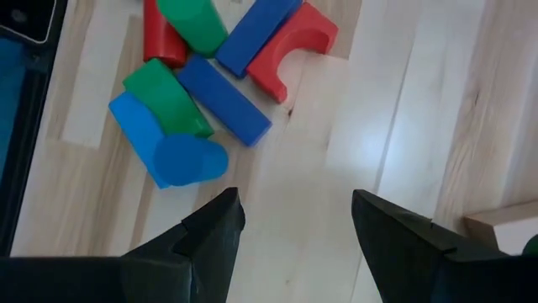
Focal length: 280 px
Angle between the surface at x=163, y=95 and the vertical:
57 deg
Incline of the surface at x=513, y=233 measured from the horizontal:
2 deg
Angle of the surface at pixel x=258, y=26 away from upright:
89 deg
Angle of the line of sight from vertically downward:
5 deg
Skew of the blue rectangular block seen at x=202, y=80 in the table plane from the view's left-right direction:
44 deg
